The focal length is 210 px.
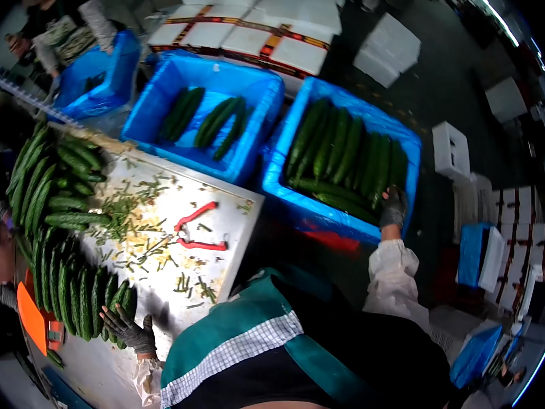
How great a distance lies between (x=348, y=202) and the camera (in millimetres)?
546

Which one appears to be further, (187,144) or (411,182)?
(187,144)

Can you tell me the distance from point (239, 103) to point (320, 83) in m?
0.318

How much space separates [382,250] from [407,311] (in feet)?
0.562

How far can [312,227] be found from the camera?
59.8 cm

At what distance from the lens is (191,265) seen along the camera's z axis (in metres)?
0.452

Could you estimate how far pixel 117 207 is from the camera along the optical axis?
0.449m

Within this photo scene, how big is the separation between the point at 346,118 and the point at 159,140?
0.670 meters

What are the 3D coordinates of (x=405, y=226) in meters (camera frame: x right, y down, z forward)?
(0.398, 0.064, 0.531)

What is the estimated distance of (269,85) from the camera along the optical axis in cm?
56.4

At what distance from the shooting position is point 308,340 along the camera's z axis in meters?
0.180

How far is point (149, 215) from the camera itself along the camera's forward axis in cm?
45.4

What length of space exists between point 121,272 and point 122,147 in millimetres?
339

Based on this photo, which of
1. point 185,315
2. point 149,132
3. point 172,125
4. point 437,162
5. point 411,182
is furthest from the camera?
point 437,162

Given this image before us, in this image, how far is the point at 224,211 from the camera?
46.2 cm

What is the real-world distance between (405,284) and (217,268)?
0.414 meters

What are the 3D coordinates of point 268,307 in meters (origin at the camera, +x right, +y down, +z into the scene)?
(-0.004, 0.129, 0.239)

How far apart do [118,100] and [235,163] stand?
654 mm

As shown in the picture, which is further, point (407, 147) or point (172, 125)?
point (172, 125)

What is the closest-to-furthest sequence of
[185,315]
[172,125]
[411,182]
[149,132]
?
[185,315] → [411,182] → [149,132] → [172,125]

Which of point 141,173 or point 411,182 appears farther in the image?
point 411,182

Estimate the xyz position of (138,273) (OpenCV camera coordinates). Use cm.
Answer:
(-34.7, 18.1, 44.2)

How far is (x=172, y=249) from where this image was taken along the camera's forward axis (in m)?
0.454
